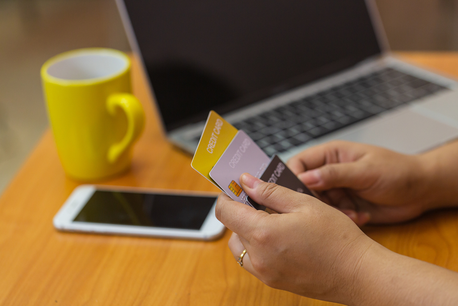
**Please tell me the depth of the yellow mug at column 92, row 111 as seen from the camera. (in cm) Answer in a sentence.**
The distance between the lens and the yellow mug at column 92, row 111 is 60.3 centimetres.

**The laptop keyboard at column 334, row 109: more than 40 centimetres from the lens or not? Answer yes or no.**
yes

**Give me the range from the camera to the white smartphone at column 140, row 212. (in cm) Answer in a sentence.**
The distance from the camera to the white smartphone at column 140, row 212 is 57.9 centimetres.

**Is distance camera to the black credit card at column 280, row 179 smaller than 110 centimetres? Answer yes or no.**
yes

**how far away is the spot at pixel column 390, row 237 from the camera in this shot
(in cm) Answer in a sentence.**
The z-distance from the camera to the spot at pixel column 390, row 237 is 55.1 centimetres.

